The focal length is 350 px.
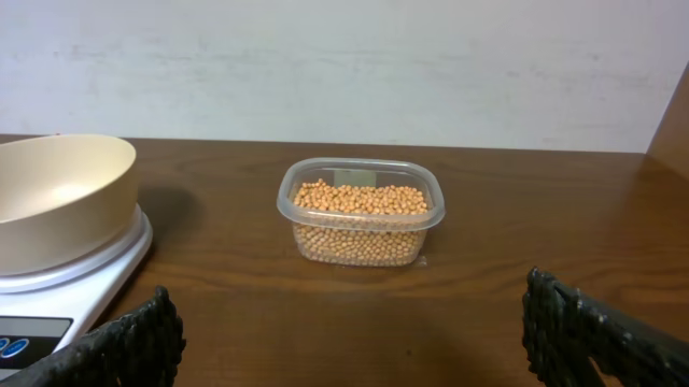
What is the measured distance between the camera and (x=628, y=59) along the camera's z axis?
0.544 m

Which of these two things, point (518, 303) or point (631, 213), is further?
point (631, 213)

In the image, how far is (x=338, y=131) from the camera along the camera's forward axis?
61.2 cm

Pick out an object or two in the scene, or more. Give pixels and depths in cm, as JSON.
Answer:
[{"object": "tub", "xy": [361, 173], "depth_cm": 39.7}, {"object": "bowl", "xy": [54, 187], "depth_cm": 36.6}, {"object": "beans", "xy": [361, 199], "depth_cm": 36.4}, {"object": "scale", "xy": [75, 273], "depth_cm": 29.1}]

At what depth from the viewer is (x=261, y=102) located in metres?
0.587

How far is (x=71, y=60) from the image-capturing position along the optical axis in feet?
1.827

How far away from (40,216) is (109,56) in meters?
0.418

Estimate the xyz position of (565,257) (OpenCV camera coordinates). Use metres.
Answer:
(0.241, 0.071, 0.372)

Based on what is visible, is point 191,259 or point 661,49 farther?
point 661,49

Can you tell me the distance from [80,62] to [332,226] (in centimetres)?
53.7

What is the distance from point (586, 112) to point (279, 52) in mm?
520

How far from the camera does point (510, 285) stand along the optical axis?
33.6 centimetres

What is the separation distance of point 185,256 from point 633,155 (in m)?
0.736

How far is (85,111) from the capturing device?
0.599m

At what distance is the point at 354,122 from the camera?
0.602 m

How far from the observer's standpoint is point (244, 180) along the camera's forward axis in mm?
502

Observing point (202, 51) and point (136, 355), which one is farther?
point (202, 51)

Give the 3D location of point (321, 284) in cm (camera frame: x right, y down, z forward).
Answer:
(-1.9, 8.8, 33.2)
